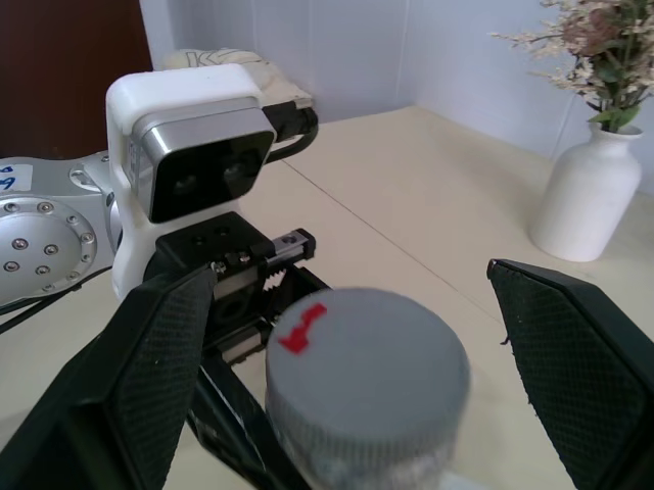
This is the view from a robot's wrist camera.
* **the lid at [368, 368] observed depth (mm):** 90
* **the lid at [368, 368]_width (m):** 0.046
